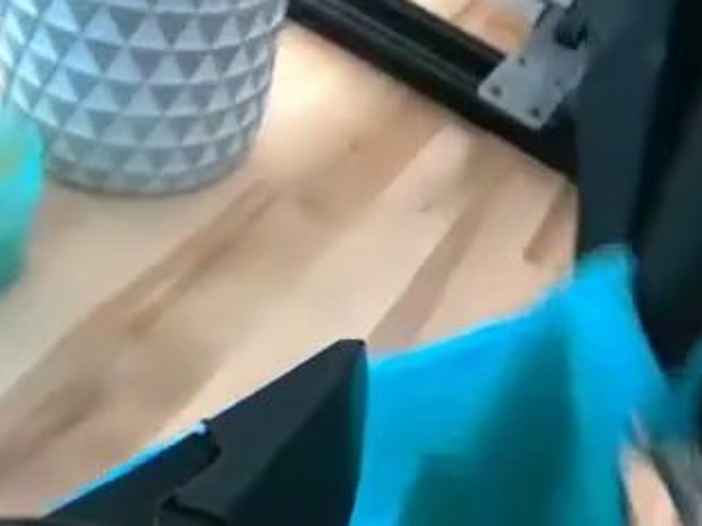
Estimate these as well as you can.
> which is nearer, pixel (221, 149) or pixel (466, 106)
pixel (221, 149)
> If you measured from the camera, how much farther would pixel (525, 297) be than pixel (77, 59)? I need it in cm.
7.7
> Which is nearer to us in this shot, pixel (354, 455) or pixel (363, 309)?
pixel (354, 455)
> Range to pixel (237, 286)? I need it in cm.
35.3
